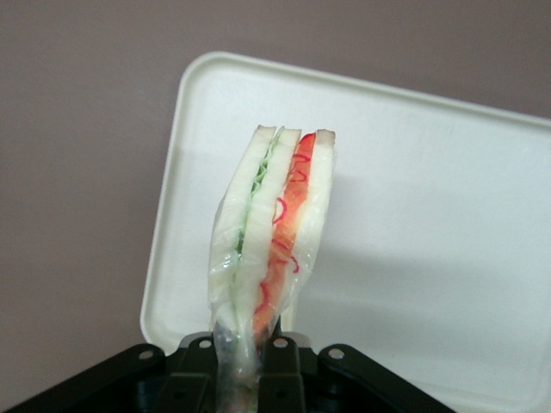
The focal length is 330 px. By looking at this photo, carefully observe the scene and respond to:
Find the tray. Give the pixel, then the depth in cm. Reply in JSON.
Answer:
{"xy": [448, 224], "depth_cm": 29.1}

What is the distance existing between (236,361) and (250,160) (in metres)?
0.109

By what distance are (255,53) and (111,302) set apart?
10.07 inches

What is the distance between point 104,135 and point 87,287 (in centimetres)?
13.9

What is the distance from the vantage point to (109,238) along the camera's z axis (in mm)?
299

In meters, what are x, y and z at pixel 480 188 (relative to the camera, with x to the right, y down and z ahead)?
(0.176, -0.019, 0.287)

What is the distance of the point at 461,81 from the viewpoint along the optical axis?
11.02 inches

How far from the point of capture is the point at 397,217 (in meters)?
0.290

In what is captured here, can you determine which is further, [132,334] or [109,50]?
[132,334]

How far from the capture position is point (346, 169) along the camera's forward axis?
28.7 cm

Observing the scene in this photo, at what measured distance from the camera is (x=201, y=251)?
296mm

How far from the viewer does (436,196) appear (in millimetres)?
288

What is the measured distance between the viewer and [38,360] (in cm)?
31.1

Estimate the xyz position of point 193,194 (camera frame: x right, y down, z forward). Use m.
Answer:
(-0.074, -0.014, 0.291)

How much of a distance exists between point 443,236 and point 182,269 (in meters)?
0.232

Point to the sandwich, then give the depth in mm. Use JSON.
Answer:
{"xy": [274, 224], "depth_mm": 167}

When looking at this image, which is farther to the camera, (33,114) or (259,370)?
(33,114)

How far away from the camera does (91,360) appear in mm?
309

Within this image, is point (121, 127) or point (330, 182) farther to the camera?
point (121, 127)
